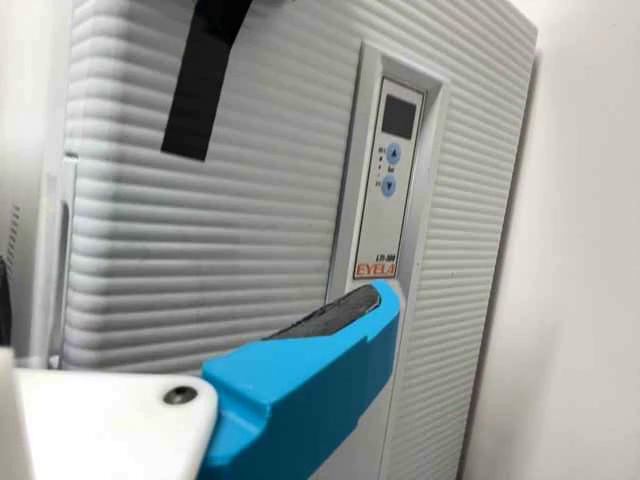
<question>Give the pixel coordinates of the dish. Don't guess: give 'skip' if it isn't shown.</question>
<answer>skip</answer>
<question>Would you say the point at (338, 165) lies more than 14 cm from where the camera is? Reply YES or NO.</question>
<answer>YES</answer>
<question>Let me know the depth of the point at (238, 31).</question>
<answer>The camera is 19.0 cm from the point at (238, 31).</answer>
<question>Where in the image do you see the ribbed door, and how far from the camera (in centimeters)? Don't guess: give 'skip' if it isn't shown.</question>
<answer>(231, 230), 21.3 cm</answer>
